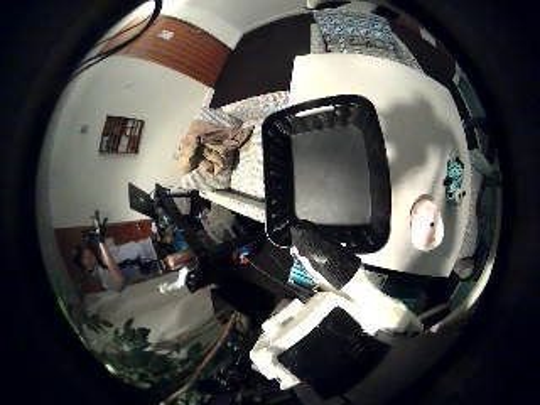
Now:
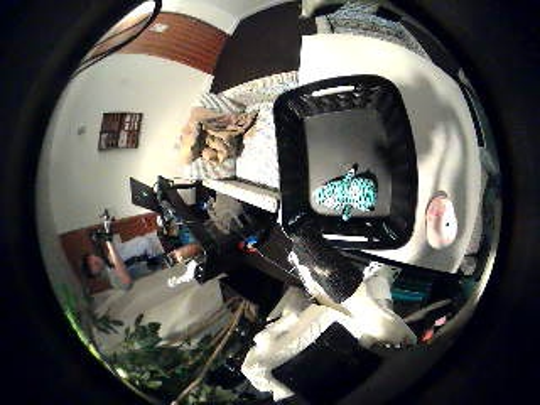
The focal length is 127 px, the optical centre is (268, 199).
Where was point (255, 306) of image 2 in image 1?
[246, 318]
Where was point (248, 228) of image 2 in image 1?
[241, 239]
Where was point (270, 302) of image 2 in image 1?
[262, 315]
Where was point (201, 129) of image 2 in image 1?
[199, 142]
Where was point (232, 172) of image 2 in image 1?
[226, 184]
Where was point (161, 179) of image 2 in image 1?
[158, 187]
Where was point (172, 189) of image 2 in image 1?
[169, 198]
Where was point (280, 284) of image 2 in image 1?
[272, 296]
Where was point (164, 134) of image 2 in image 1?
[164, 143]
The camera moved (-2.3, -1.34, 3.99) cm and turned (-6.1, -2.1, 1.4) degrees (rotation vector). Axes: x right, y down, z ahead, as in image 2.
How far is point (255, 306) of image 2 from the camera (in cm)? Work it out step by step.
Match in image 1: (246, 318)
Lens distortion: too large to triangulate
Depth by eye ~ 102.8 cm
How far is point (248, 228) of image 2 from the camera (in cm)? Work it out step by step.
Match in image 1: (241, 239)
Lens distortion: small
With the camera's turn undone = (241, 239) rotated by (6.1, 2.1, -1.4) degrees = (247, 225)
Parallax in y = 225 - 228 = -3 px, too small to triangulate
Depth by eye ~ 93.4 cm
